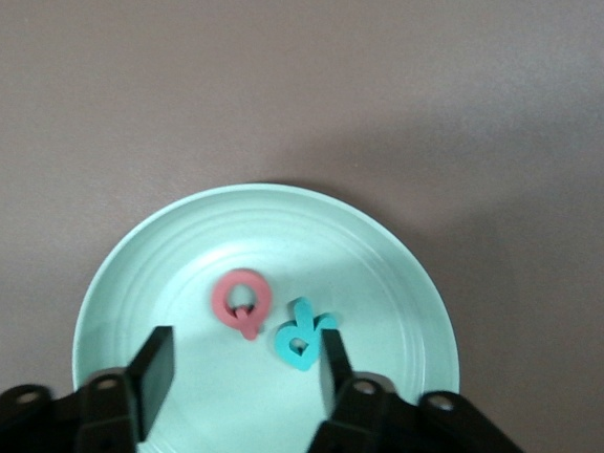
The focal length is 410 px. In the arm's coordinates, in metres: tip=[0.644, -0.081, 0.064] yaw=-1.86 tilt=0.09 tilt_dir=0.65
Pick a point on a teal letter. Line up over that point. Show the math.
Teal letter: pixel (301, 338)
Where the gripper would land: (261, 315)
Error right in the picture ≈ 0.021 m
Error up in the picture ≈ -0.012 m
Picture right, in the arm's axes = (cos(yaw), sin(yaw)) = (cos(-1.86), sin(-1.86)) = (-0.285, -0.958)
Picture up, in the arm's axes = (-sin(yaw), cos(yaw)) = (0.958, -0.285)
Move = error right × picture right + error up × picture up = 0.021 × (-0.285, -0.958) + (-0.012) × (0.958, -0.285) = (-0.017, -0.017) m
New position = tip + move = (0.644, -0.081) + (-0.017, -0.017) = (0.627, -0.098) m
Length of the move = √((-0.017)² + (-0.017)²) = 0.024 m
Lined up before the move (within 0.02 m)? 0.024 ≥ 0.02, so no
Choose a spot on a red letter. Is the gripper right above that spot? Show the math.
Red letter: pixel (243, 302)
Where the gripper would land: (261, 315)
Error right in the picture ≈ -0.010 m
Error up in the picture ≈ 0.005 m
Picture right, in the arm's axes = (cos(yaw), sin(yaw)) = (cos(-1.86), sin(-1.86)) = (-0.285, -0.958)
Picture up, in the arm's axes = (-sin(yaw), cos(yaw)) = (0.958, -0.285)
Move = error right × picture right + error up × picture up = -0.010 × (-0.285, -0.958) + 0.005 × (0.958, -0.285) = (0.008, 0.008) m
New position = tip + move = (0.644, -0.081) + (0.008, 0.008) = (0.652, -0.073) m
Length of the move = √(0.008² + 0.008²) = 0.011 m
Lined up (within 0.02 m)? 0.011 < 0.02, so yes
